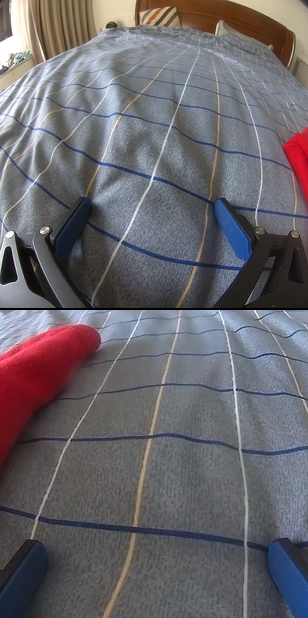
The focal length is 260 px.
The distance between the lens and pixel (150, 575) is 9.4 cm.
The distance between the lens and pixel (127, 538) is 10.6 cm.
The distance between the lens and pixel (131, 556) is 10.0 cm.
